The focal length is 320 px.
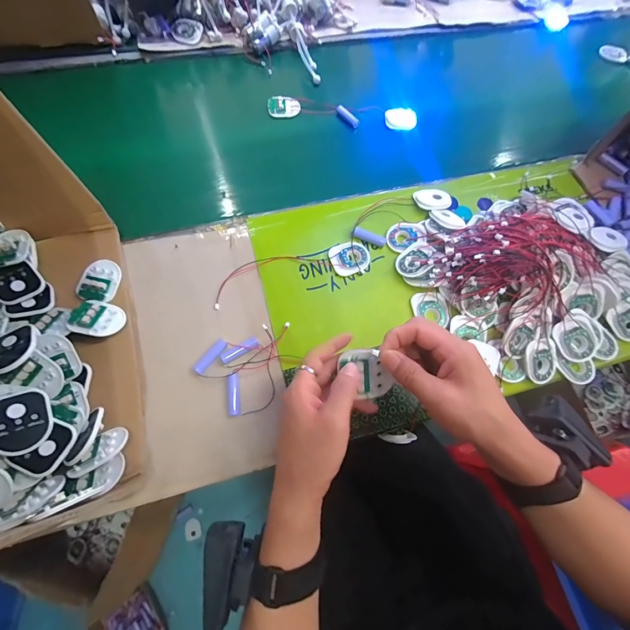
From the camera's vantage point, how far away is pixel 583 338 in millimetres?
415

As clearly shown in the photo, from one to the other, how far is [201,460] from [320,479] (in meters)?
0.177

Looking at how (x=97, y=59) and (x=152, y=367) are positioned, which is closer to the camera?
(x=152, y=367)

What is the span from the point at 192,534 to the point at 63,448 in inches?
34.26

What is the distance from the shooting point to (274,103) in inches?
23.23

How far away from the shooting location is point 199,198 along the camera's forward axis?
104.2cm

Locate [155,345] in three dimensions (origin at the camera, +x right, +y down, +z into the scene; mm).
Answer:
(-203, 38, 404)

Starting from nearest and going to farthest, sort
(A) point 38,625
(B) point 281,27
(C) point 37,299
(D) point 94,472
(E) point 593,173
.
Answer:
(D) point 94,472, (C) point 37,299, (E) point 593,173, (B) point 281,27, (A) point 38,625

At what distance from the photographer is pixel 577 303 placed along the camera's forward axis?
43.4cm

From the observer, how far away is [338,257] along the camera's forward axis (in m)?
0.461

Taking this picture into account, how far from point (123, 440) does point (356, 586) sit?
1.059 ft

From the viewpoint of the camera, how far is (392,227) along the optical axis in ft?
1.578

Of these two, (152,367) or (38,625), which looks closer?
(152,367)

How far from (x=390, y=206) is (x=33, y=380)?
50.9 centimetres

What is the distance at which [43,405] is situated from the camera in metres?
0.317

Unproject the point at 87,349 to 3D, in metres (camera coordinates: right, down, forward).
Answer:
(-0.273, 0.041, 0.381)

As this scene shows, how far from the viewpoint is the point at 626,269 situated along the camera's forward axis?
455 mm

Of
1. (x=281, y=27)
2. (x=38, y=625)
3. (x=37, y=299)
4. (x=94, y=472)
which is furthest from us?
(x=38, y=625)

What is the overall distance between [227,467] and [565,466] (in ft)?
1.091

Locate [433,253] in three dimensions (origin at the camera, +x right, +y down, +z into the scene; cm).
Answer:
(16.6, -8.6, 44.3)

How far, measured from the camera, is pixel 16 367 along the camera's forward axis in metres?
0.332

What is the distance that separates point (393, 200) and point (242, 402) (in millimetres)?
379

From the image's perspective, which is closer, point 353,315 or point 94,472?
point 94,472
